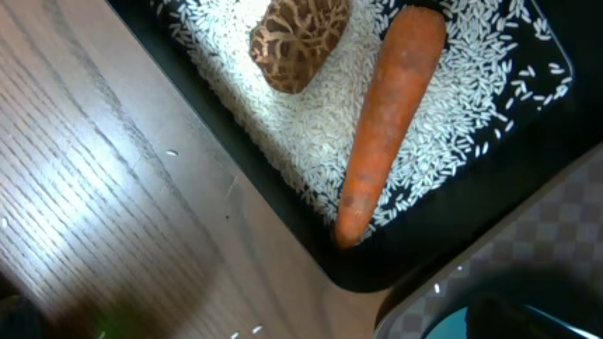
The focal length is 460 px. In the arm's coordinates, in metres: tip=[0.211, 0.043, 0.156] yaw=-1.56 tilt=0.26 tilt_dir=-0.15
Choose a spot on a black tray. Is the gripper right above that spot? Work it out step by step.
Black tray: at (434, 231)
Going straight down, the gripper lands at: (240, 165)
Gap right in the picture ≈ 0.107 m
Gap up in the picture ≈ -0.036 m
Picture right, in the arm's axes = (cos(yaw), sin(yaw)) = (cos(-1.56), sin(-1.56)) = (0.011, -1.000)
Picture up, in the arm's axes = (-sin(yaw), cos(yaw)) = (1.000, 0.011)
Move = gap right × picture right + gap up × picture up = 0.107 × (0.011, -1.000) + (-0.036) × (1.000, 0.011) = (-0.035, -0.107) m
Target = tip + move = (0.211, 0.043) + (-0.035, -0.107) = (0.176, -0.064) m
Distance to move = √((-0.035)² + (-0.107)²) = 0.113 m
Lined up (within 0.02 m)? 0.113 ≥ 0.02, so no
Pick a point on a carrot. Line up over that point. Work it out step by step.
Carrot: at (414, 38)
Going straight down, the gripper lands at: (240, 165)
Gap right in the picture ≈ 0.082 m
Gap up in the picture ≈ 0.065 m
Picture right, in the arm's axes = (cos(yaw), sin(yaw)) = (cos(-1.56), sin(-1.56)) = (0.011, -1.000)
Picture up, in the arm's axes = (-sin(yaw), cos(yaw)) = (1.000, 0.011)
Move = gap right × picture right + gap up × picture up = 0.082 × (0.011, -1.000) + 0.065 × (1.000, 0.011) = (0.066, -0.081) m
Target = tip + move = (0.211, 0.043) + (0.066, -0.081) = (0.277, -0.038) m
Distance to move = √(0.066² + (-0.081)²) = 0.104 m
Lined up before the move (within 0.02 m)? 0.104 ≥ 0.02, so no
